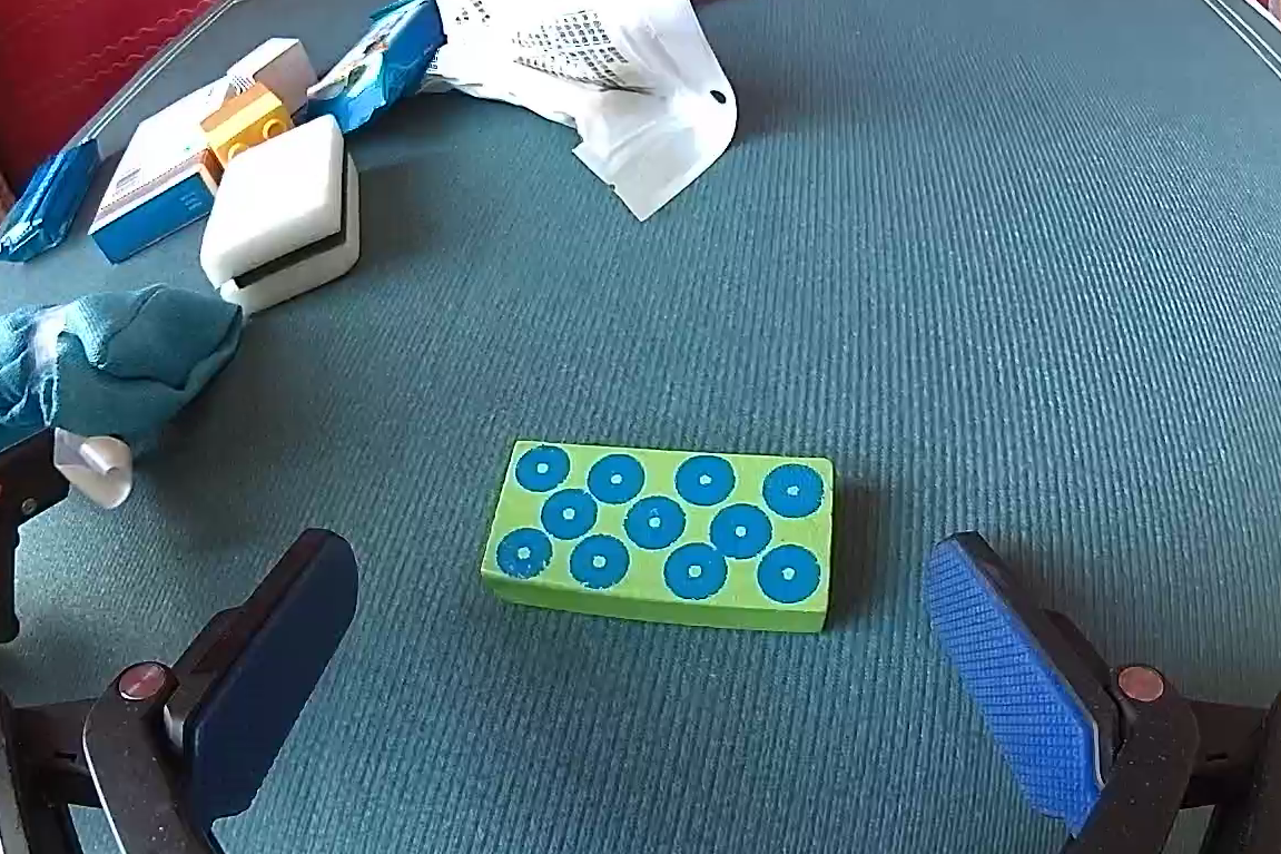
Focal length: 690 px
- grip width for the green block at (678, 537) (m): 0.031
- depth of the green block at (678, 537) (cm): 11.5
